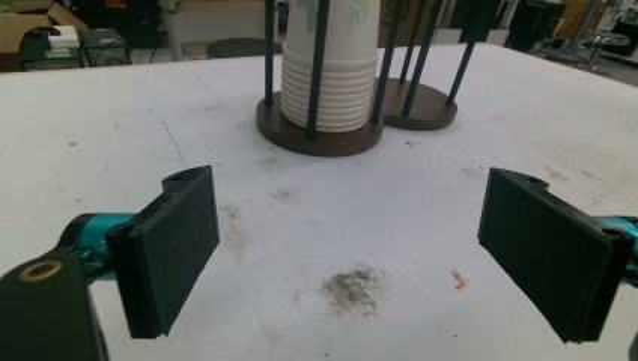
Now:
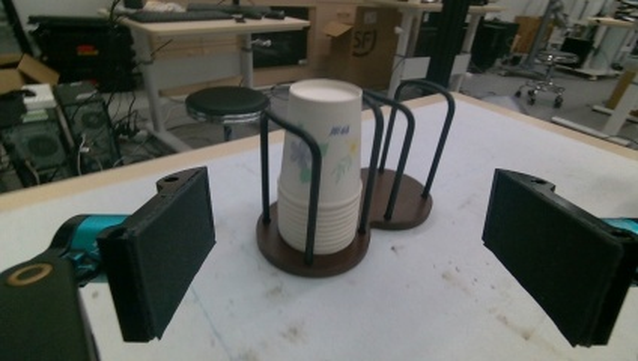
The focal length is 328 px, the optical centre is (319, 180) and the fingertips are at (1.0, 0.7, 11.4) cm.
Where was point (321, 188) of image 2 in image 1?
[328, 38]
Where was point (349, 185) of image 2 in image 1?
[364, 41]
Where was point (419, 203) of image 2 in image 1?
[441, 109]
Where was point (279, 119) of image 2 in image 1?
out of view
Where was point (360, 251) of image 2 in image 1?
[371, 137]
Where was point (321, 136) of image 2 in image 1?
out of view
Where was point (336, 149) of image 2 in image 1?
out of view
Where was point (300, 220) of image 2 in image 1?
[302, 84]
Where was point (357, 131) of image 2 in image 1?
out of view
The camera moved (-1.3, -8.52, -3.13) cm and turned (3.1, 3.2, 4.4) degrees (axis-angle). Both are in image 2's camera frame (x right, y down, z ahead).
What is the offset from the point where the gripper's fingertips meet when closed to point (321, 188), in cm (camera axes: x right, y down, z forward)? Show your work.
Same point in image 1: (328, 38)
Lens distortion: small
With the camera's turn undone = (328, 38) rotated by (-3.1, -3.2, -4.4) degrees = (300, 59)
Parallax in y = 59 - 188 = -129 px
Pixels from centre = 59 - 180 = -121 px
Depth = (focal length * move down - pixels from centre * move ahead) / parallax = (328 * (-8.52) - (-121) * (-3.13)) / (-129) = (-2794.56 - 378.73) / (-129) = -3173.29 / (-129) = 24.6 cm
Right of the camera = (x - centre x) * depth / focal length = (321 - 319) * 24.6 / 328 = 0.2 cm
Down from the camera = (y - centre y) * depth / focal length = (188 - 180) * 24.6 / 328 = 0.6 cm
From the fingertips = (right, down, depth) - fingertips = (0.2, 0.6, 24.6) - (1.0, 0.7, 11.4) = (-0.8, -0.1, 13.2) cm
Between the fingers? no
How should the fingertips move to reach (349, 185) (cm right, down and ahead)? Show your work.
Same point in image 1: (364, 41)
Lens distortion: small
With the camera's turn undone = (364, 41) rotated by (-3.1, -3.2, -4.4) degrees = (335, 60)
Parallax in y = 60 - 185 = -125 px
Pixels from centre = 60 - 180 = -120 px
Depth = (focal length * move down - pixels from centre * move ahead) / parallax = (328 * (-8.52) - (-120) * (-3.13)) / (-125) = (-2794.56 - 375.6) / (-125) = -3170.16 / (-125) = 25.4 cm
Right of the camera = (x - centre x) * depth / focal length = (349 - 319) * 25.4 / 328 = 2.3 cm
Down from the camera = (y - centre y) * depth / focal length = (185 - 180) * 25.4 / 328 = 0.4 cm
From the fingertips = (right, down, depth) - fingertips = (2.3, 0.4, 25.4) - (1.0, 0.7, 11.4) = (1.3, -0.3, 14.0) cm
Between the fingers? no
